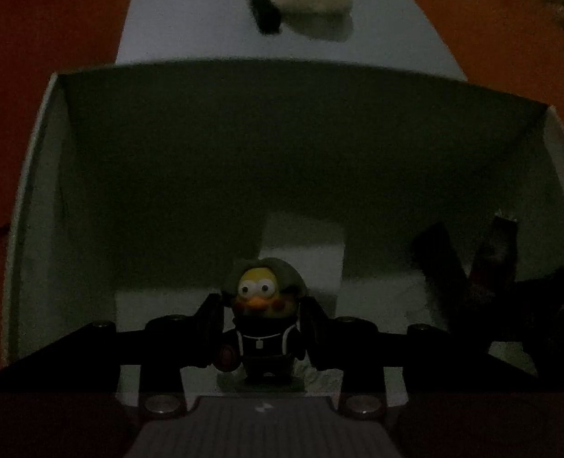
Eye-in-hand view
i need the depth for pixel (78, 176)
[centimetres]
17.6 cm.
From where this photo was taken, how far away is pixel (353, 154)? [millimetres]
250 mm.
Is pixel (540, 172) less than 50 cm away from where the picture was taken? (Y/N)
Y.
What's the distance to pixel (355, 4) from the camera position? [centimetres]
31.8 cm.
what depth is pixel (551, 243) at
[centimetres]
20.7 cm.
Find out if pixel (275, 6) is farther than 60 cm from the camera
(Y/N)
N.
